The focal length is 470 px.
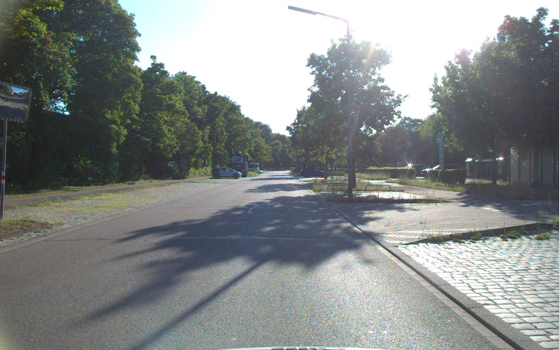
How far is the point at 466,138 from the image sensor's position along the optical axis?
120 ft

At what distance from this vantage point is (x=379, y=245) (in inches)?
371

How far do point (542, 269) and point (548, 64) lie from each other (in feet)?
65.7

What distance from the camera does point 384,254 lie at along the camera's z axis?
841 cm

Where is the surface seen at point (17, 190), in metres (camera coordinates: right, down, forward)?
(-14.46, 0.96, 25.48)

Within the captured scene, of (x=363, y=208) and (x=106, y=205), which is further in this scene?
(x=106, y=205)

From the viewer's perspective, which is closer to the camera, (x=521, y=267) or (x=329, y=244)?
(x=521, y=267)

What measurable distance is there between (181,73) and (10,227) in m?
70.6

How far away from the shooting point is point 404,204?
1822 cm

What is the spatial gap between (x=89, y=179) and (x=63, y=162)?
2.10 metres

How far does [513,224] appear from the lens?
34.5ft

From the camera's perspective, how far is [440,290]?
19.9ft

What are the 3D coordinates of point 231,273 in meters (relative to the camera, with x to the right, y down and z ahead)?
(-0.77, 1.40, 6.84)

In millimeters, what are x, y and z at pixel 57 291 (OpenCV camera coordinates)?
(-2869, 1435, 5960)

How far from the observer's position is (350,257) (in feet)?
26.5

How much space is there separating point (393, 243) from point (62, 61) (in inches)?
689

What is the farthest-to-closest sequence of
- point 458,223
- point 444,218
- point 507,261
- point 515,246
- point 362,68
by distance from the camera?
1. point 362,68
2. point 444,218
3. point 458,223
4. point 515,246
5. point 507,261

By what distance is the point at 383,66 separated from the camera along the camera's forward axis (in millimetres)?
32526

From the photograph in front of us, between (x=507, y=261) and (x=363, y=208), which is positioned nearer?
(x=507, y=261)

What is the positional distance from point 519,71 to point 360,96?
10.3 metres

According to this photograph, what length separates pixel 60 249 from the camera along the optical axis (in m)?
9.15

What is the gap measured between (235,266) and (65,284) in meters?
2.41

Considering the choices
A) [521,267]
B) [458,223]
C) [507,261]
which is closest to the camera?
[521,267]
